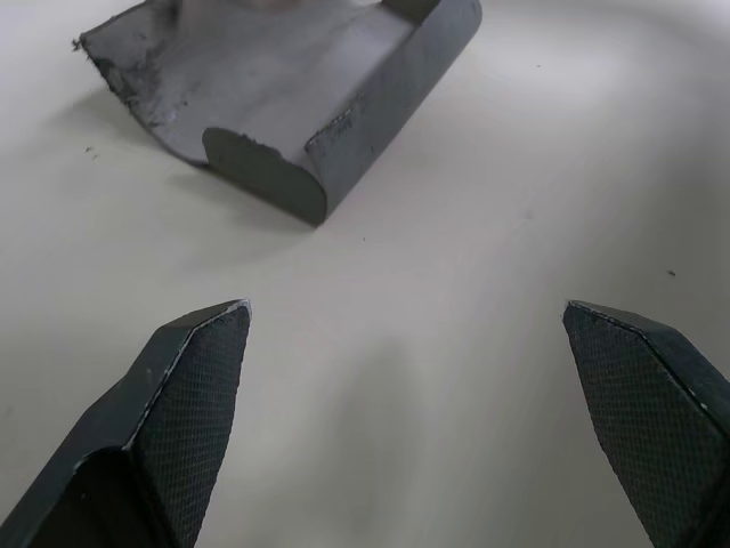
What's the depth to point (338, 230)? Roughly is fine. About 17 cm.
What's the straight distance from point (364, 380) over to point (338, 230)? Roughly is fine. About 6 cm.
Please determine how far apart point (230, 351) and point (160, 442) are. Roughly is fine. About 3 cm.
Compute the depth of point (160, 442) in camera coordinates. Roughly is fine. About 6 cm.
Is it point (230, 351) or point (346, 461) that's closer to the camera? Point (230, 351).
Any idea how far point (216, 177) is from point (204, 262)? Roughly is fine. About 4 cm.
Checking: how far is point (216, 177) from my camera right now? Roughly is fine. About 19 cm.
How far is point (364, 380) from me, looking through this camera? Roughly is fine. About 14 cm.
